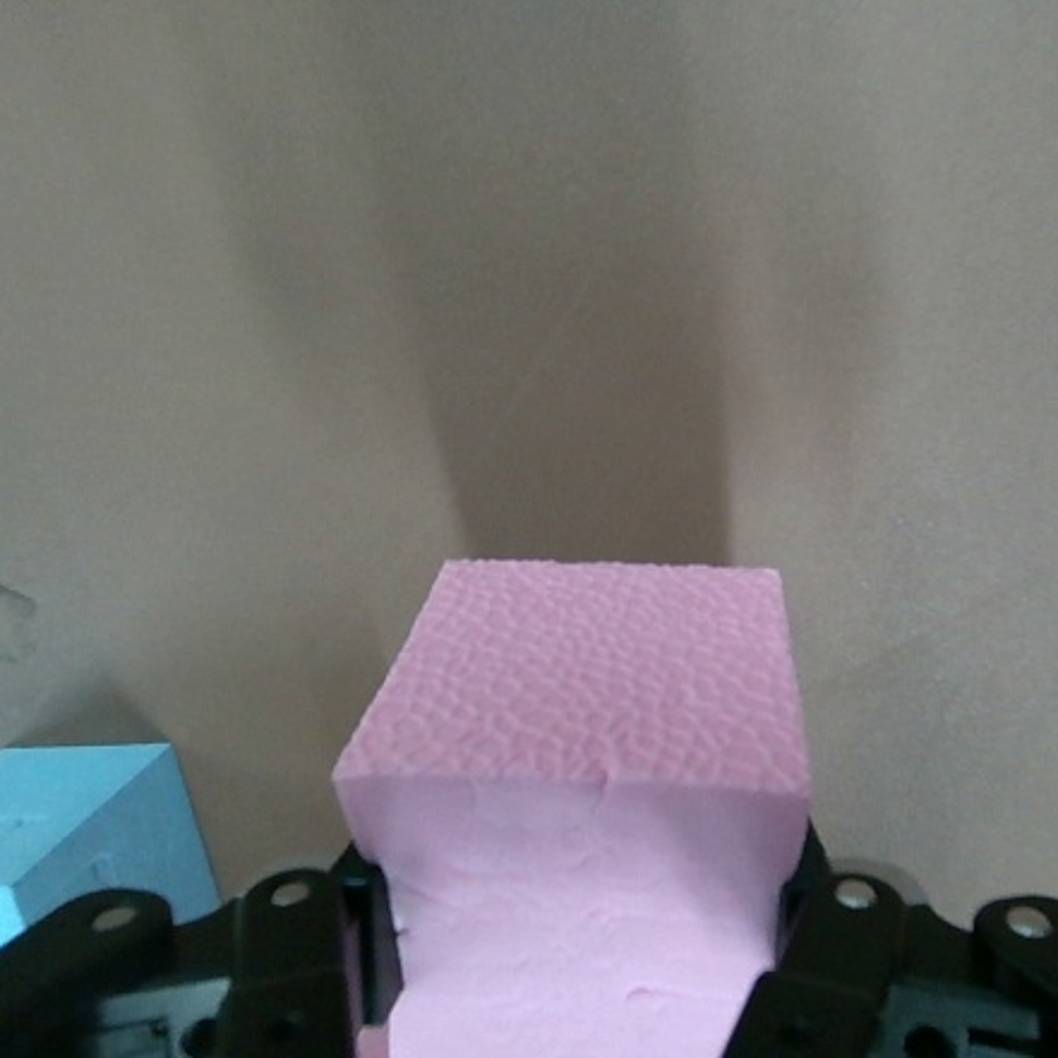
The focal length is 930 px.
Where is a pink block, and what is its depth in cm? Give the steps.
Location: (572, 776)
Edge pixels: (344, 809), (807, 809)
Apparent size = 807 - 344 = 463 px
Physical size: about 5.9 cm
Depth = focal length * physical size / apparent size = 930 * 5.9 / 463 = 11.9 cm
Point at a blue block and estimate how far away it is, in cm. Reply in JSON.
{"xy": [39, 828], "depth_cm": 23.5}
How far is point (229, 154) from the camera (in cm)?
21.5
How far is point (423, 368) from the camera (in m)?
0.22
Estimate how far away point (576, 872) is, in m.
0.12
